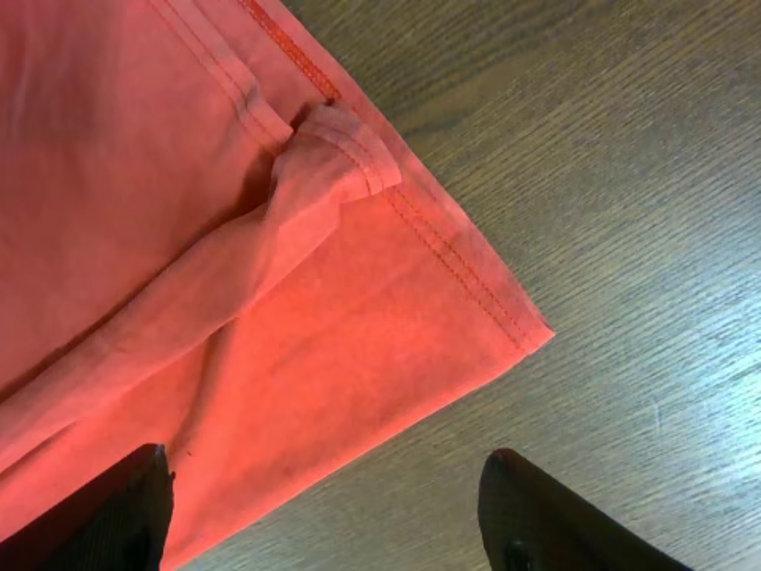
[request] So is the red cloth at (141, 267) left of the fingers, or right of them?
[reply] Left.
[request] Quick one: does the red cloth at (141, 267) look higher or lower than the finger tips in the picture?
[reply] Higher.
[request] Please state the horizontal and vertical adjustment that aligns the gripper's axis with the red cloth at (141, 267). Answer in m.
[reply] 0.092m to the left; 0.028m down.
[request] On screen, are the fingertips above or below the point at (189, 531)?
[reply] Above.
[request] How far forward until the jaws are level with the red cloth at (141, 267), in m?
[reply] 0.164m.
